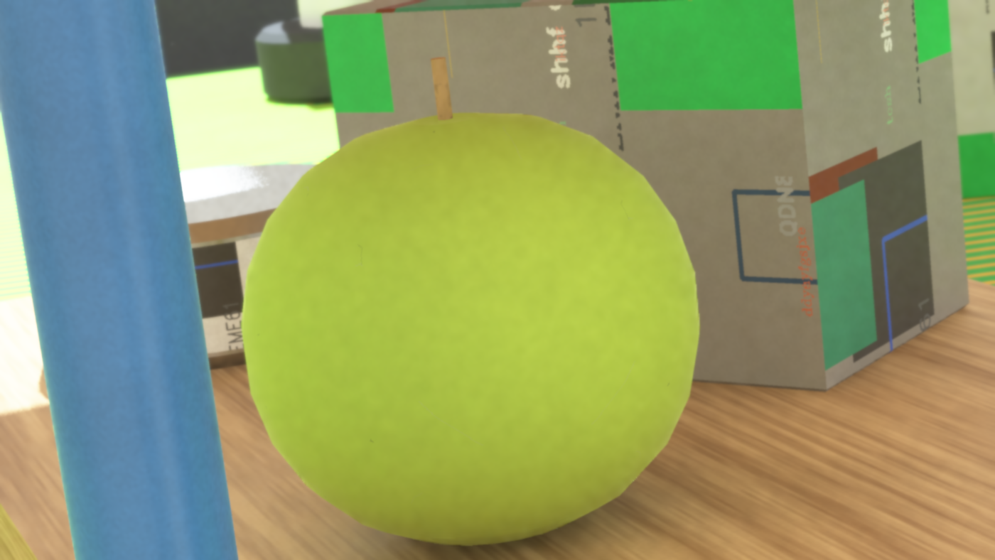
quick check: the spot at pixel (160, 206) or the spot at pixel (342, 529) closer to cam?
the spot at pixel (160, 206)
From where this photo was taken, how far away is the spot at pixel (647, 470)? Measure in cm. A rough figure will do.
40 cm
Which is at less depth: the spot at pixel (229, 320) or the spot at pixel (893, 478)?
the spot at pixel (893, 478)
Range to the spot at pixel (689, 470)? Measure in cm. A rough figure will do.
40 cm
